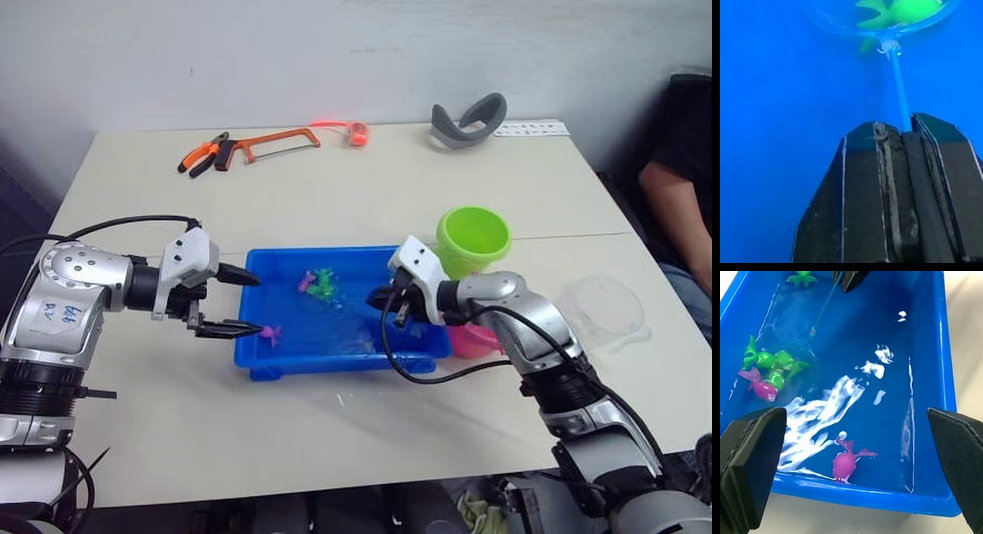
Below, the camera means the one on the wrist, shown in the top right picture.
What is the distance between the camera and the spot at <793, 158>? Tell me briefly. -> Its depth is about 14.9 cm.
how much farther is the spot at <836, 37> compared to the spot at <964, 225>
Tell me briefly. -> My estimate is 10.5 cm.
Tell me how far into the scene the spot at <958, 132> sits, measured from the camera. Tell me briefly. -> 7.7 cm or so.
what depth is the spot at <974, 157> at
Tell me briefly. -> Close to 7.0 cm.
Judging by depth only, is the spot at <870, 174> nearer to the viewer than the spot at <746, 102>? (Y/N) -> Y
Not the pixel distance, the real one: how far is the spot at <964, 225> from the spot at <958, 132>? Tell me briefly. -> Around 2.2 cm, point to point.
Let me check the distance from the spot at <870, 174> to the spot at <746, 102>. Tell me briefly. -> 10.6 cm or so.
